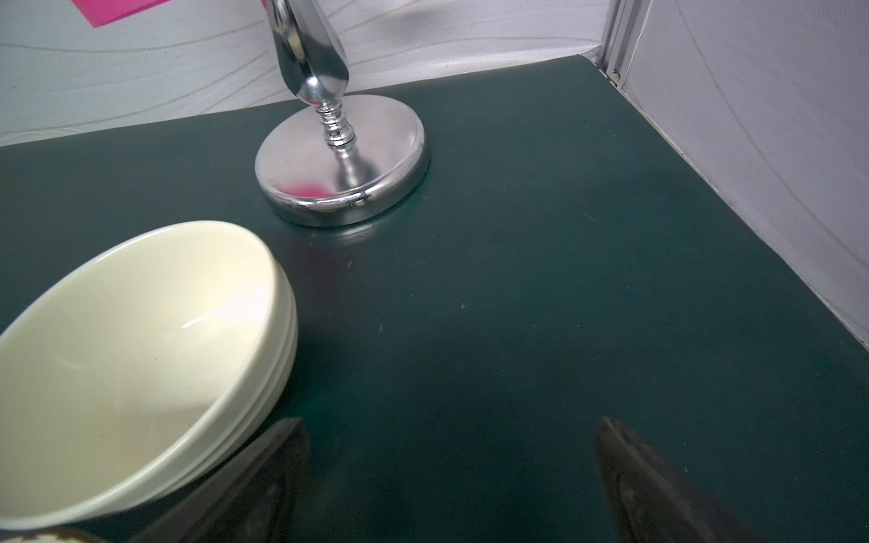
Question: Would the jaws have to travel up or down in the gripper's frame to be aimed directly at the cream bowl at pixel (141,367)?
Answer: down

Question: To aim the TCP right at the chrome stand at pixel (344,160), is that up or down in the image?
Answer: up

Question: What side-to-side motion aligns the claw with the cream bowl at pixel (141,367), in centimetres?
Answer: left 15.4

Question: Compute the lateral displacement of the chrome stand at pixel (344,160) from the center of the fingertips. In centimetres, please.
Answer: left 8.3

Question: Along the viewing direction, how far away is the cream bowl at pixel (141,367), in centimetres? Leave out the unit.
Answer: 15.6

